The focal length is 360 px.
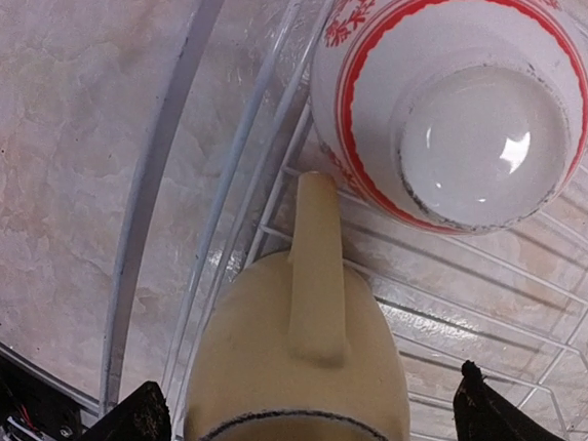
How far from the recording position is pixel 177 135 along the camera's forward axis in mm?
178

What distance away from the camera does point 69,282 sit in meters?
0.210

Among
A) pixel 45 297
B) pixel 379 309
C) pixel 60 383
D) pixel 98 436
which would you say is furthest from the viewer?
pixel 60 383

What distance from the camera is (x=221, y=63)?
0.166m

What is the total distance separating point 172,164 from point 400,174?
5.15 inches

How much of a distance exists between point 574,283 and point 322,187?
18.0cm

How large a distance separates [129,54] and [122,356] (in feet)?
0.632

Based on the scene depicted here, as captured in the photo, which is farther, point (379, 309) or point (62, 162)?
point (62, 162)

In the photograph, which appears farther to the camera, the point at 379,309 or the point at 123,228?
the point at 123,228

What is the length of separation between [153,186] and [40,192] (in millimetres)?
88

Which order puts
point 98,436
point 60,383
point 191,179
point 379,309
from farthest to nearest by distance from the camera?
point 60,383 → point 191,179 → point 379,309 → point 98,436

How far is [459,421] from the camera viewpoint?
8.8cm

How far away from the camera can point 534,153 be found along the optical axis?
77 mm

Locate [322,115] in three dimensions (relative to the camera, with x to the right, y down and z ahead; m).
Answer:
(0.009, -0.034, 0.114)

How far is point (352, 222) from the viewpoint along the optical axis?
0.181 m

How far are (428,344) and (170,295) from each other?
15.5 centimetres

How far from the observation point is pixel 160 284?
201mm

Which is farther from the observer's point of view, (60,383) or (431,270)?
(60,383)

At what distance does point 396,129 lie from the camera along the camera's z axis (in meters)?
0.087

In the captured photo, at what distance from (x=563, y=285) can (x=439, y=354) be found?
9.1 centimetres

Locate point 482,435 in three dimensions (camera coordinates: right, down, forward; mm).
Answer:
(49, 56, 74)

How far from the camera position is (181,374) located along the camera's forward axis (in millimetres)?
219

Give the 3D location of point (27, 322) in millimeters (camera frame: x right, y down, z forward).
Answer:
(-212, 80, 226)
